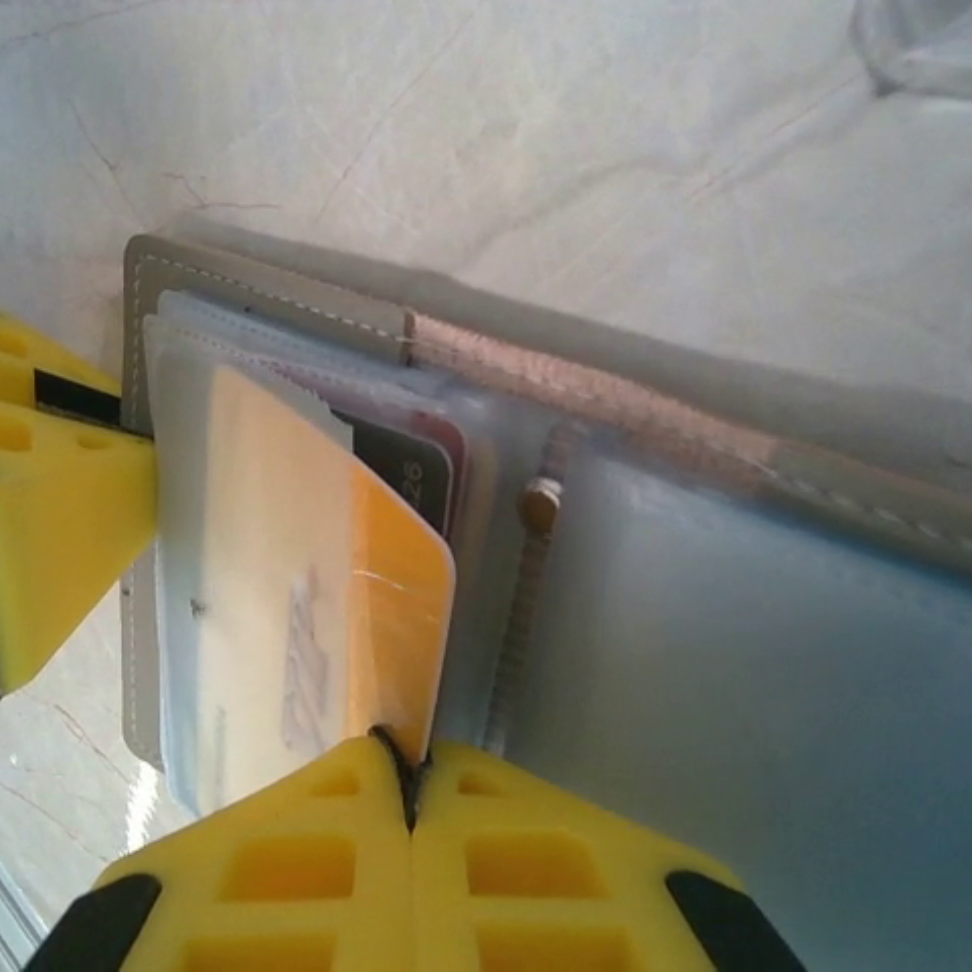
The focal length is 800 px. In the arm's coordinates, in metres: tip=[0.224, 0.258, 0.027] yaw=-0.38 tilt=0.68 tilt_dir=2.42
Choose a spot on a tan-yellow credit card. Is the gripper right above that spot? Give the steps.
Tan-yellow credit card: at (347, 588)
Going straight down, the gripper lands at: (477, 735)
Offset right in the image ≈ -0.012 m
Offset up in the image ≈ 0.021 m
Image right, in the arm's axes = (cos(yaw), sin(yaw)) = (cos(-0.38), sin(-0.38)) = (0.929, -0.371)
Image up, in the arm's axes = (-sin(yaw), cos(yaw)) = (0.371, 0.929)
Move = offset right × image right + offset up × image up = -0.012 × (0.929, -0.371) + 0.021 × (0.371, 0.929) = (-0.003, 0.024) m
Goal = tip + move = (0.224, 0.258) + (-0.003, 0.024) = (0.221, 0.282) m
Distance to move = √((-0.003)² + 0.024²) = 0.024 m
Lined up (within 0.02 m)? 0.024 ≥ 0.02, so no
